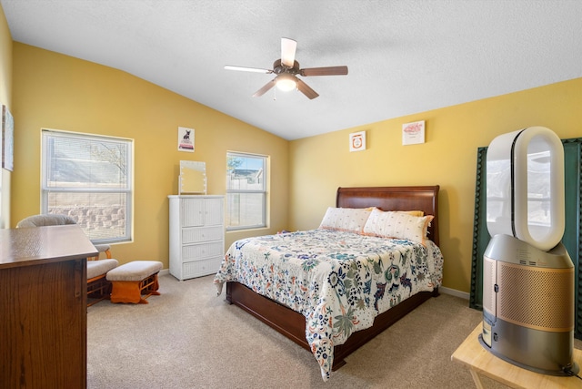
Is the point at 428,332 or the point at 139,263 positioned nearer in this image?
the point at 428,332

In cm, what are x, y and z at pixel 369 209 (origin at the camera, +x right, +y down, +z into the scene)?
(114, 22, 376)

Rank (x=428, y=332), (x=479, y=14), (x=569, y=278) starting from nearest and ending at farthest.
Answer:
(x=569, y=278), (x=479, y=14), (x=428, y=332)

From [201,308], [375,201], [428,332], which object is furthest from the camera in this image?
[375,201]

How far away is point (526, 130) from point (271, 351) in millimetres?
2134

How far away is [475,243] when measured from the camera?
2.98m

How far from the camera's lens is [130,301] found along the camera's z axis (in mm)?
2896

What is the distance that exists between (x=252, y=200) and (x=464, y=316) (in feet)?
12.1

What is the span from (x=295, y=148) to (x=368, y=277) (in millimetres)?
3662

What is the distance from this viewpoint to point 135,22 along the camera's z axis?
2523 millimetres

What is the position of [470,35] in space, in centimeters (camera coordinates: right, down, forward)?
(147, -130, 211)

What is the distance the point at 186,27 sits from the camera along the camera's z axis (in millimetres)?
2492

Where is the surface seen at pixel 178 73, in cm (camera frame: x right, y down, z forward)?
(-148, -160, 342)

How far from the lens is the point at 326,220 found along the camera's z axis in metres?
3.96

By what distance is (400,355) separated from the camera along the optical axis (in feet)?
6.64

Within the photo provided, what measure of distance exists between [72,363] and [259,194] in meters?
4.17

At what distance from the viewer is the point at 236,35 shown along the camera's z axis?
8.18 ft

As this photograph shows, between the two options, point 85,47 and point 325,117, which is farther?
point 325,117

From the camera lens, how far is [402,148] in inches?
146

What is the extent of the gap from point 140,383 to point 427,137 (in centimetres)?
388

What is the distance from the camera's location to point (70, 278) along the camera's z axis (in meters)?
1.06

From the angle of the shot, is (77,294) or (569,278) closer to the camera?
(569,278)

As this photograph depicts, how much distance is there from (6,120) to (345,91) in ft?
11.5
